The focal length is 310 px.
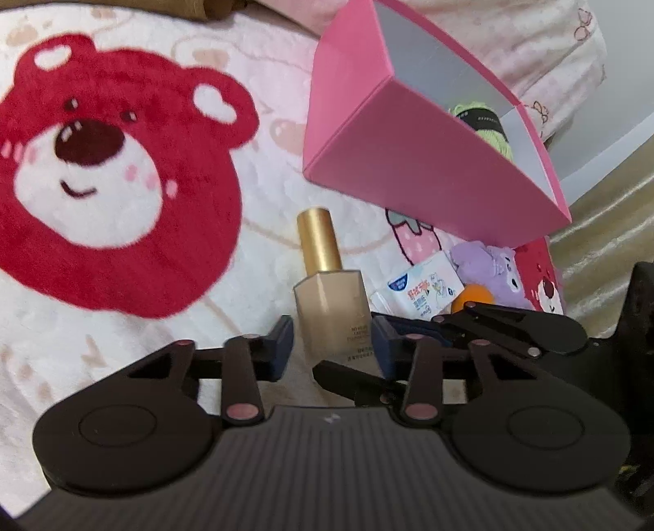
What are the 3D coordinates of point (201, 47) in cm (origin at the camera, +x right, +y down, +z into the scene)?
(-11.4, -18.2, 20.9)

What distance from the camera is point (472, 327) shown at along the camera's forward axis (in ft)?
0.522

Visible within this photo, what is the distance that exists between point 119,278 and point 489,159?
0.238m

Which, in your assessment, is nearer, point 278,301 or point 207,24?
point 278,301

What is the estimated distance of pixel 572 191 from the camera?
0.752m

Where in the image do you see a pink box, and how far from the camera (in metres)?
[413,163], 0.198 metres

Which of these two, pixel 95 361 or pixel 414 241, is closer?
pixel 95 361

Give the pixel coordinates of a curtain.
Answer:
[604,220]

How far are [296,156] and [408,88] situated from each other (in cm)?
11.1

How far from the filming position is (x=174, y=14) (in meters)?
0.200

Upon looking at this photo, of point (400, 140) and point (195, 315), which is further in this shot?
point (400, 140)

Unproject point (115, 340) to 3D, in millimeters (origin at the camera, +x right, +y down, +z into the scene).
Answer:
(-104, 42, 116)

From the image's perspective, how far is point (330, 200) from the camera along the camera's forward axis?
22.9cm

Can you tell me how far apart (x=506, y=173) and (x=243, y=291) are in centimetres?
20.0

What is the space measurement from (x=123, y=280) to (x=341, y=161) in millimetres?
153

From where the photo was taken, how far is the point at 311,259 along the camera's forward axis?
185 mm

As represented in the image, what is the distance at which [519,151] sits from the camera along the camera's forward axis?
13.23 inches

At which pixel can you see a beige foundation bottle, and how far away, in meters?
(329, 302), 0.163 meters

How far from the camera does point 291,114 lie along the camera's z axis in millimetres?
241

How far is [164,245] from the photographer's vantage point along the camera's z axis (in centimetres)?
15.0
